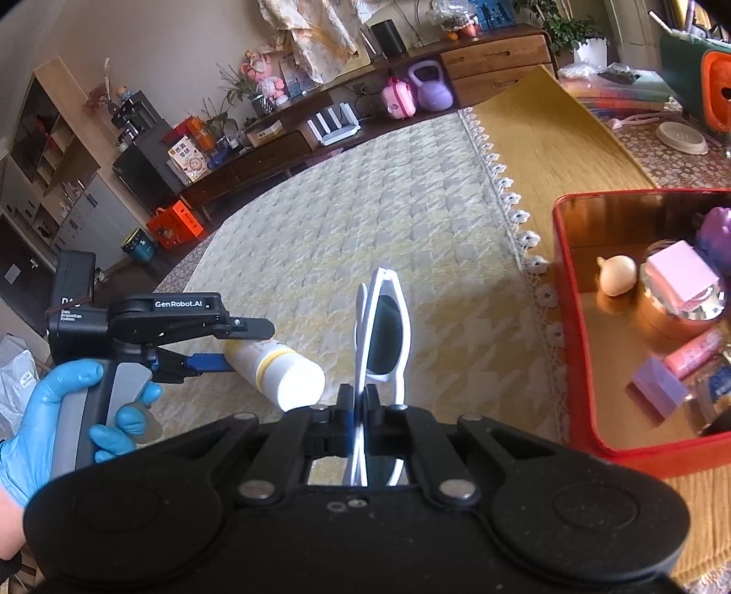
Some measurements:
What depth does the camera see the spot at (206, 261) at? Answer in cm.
58.2 cm.
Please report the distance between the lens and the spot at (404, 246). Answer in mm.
349 mm.
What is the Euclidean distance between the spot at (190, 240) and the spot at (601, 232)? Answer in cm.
263.6 cm.
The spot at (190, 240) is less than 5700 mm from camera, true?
Yes.
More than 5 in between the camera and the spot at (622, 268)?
Yes.
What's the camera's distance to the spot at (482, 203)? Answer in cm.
33.8 cm.
